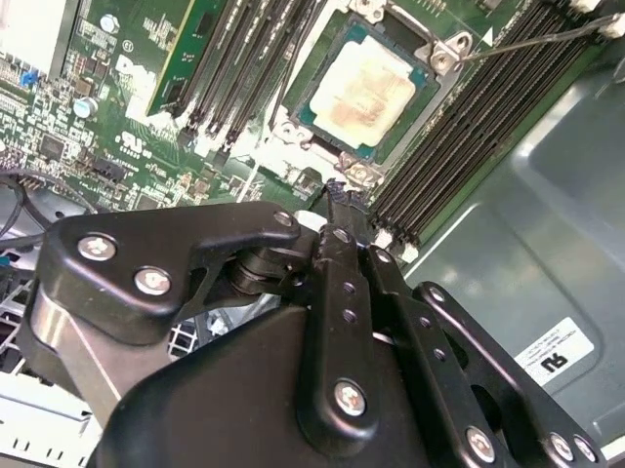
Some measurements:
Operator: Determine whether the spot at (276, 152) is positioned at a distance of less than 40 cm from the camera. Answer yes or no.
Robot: yes
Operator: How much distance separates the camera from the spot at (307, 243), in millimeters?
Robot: 124 mm
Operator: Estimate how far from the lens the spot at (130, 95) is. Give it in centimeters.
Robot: 20.0 cm
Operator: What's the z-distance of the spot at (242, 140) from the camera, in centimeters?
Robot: 21.3 cm
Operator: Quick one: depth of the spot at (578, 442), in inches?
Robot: 3.3 in
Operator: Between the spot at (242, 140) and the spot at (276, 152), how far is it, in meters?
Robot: 0.020 m
